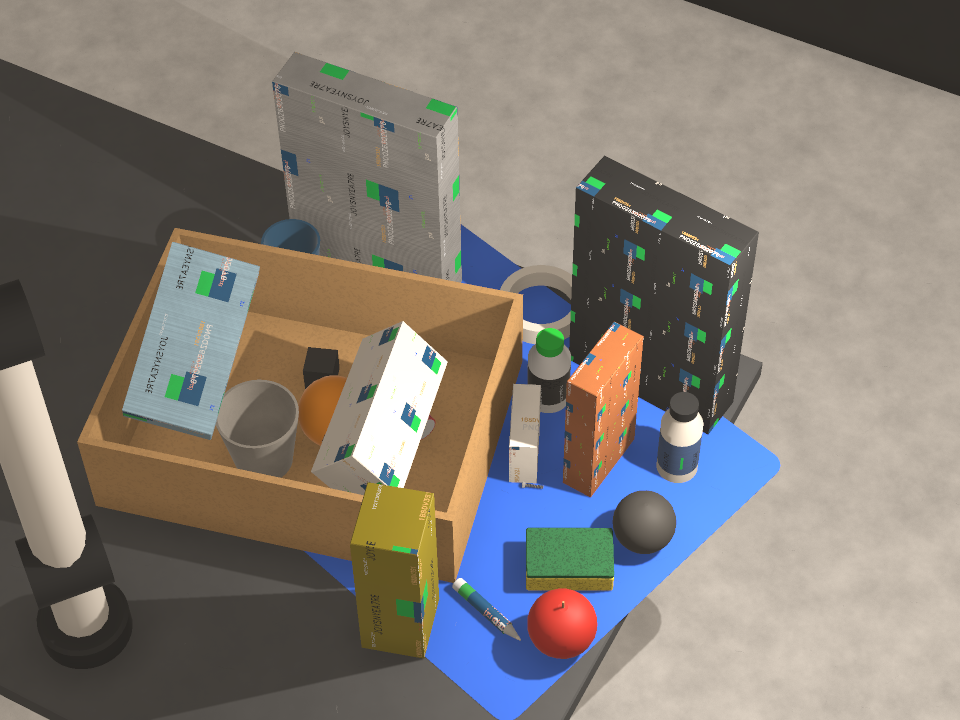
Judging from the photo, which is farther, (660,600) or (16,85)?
(660,600)

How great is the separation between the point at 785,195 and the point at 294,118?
132.7 centimetres

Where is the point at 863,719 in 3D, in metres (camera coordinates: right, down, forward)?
(0.519, 0.486, 2.760)

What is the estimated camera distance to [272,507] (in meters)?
2.106

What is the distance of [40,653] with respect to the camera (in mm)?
2089

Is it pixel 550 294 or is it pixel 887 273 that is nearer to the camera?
pixel 550 294

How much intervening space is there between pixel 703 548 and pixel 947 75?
40.22 inches

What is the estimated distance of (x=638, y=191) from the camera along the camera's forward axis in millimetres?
2073

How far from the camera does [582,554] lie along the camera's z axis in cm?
211.7

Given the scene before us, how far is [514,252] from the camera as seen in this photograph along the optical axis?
3.265m

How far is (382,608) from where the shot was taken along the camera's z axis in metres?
2.015

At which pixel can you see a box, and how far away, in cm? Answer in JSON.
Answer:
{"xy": [524, 433], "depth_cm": 216.4}

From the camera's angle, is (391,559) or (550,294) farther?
(550,294)

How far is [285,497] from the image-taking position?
208.4cm

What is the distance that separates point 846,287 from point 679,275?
1.200 meters

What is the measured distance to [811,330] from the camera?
3.164m

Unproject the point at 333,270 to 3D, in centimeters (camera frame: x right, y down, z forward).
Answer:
(-16.2, -9.9, 225.1)

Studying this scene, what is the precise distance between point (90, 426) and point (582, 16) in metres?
1.726
